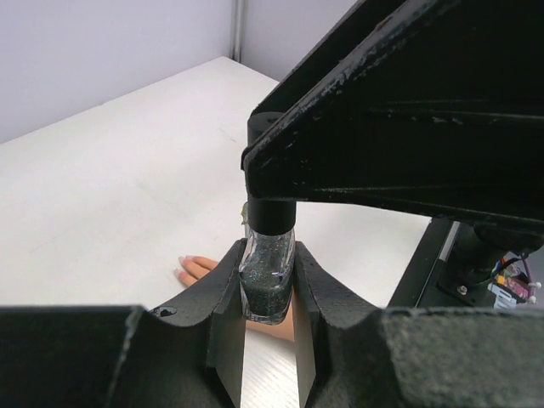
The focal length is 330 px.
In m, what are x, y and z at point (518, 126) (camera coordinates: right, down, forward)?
(0.051, -0.017, 0.069)

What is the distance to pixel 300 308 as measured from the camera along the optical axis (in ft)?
0.326

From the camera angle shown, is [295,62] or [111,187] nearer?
[111,187]

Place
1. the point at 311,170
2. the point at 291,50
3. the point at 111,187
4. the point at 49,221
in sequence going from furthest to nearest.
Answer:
the point at 291,50
the point at 111,187
the point at 49,221
the point at 311,170

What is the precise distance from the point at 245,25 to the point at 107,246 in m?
0.731

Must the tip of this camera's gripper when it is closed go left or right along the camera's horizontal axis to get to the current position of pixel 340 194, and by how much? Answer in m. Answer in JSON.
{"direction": "right", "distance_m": 0.019}

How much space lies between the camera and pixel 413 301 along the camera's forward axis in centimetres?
49.9

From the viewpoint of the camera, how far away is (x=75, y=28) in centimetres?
60.6

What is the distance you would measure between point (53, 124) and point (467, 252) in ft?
2.603

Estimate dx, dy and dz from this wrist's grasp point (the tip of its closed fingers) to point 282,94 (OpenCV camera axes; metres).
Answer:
(0.005, -0.055, -0.039)

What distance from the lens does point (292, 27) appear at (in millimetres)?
842

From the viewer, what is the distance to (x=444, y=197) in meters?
0.080

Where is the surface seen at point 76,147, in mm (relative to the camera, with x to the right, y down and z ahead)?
(-370, -116, 618)

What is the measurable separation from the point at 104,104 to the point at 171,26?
0.240 m

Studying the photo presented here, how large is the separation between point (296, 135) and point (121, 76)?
785 millimetres

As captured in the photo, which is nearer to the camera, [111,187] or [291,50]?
[111,187]

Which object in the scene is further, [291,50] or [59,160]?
[291,50]

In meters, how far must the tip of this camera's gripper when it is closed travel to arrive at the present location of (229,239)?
0.384

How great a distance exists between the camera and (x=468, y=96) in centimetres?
6.9

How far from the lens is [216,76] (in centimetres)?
87.2

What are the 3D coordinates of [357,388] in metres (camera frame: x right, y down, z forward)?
(0.012, 0.026, 0.048)

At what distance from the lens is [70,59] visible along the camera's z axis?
0.624 meters

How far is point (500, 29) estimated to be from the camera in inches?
2.41

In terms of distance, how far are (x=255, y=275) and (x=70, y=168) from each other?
0.594m

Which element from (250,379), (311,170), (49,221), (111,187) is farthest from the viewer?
(111,187)

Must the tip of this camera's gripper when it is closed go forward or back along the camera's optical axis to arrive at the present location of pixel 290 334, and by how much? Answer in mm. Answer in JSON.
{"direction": "forward", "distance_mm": 255}
